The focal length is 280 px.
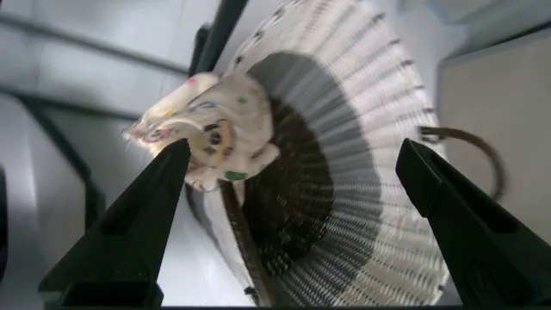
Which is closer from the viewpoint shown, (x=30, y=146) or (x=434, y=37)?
(x=30, y=146)

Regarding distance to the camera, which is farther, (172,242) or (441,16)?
(441,16)

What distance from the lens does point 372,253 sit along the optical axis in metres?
0.499

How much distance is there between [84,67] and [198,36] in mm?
268

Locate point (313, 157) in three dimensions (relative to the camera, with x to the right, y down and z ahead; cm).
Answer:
(9.6, 0.3, 68.6)

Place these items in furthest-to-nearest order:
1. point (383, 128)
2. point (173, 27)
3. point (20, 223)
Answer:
point (173, 27), point (20, 223), point (383, 128)

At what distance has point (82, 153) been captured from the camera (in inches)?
23.68

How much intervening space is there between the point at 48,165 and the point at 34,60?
0.725ft

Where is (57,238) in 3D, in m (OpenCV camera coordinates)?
(-0.454, 0.174, 0.574)

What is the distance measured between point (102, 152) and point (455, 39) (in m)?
1.311

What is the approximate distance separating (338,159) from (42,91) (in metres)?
0.645

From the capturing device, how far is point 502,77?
88.0 cm

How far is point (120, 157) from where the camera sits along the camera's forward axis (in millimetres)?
630

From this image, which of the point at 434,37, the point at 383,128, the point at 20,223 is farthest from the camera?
the point at 434,37

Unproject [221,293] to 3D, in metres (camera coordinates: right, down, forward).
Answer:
(-0.134, 0.348, 0.703)

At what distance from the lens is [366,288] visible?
458 mm

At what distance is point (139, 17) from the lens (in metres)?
0.663

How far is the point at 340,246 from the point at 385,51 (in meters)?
0.379

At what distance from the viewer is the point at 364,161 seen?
1.784 feet

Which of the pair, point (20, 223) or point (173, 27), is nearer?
point (20, 223)

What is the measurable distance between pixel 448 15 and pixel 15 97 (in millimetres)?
1422

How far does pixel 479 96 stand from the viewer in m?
0.927

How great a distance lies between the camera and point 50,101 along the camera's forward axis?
57.9cm
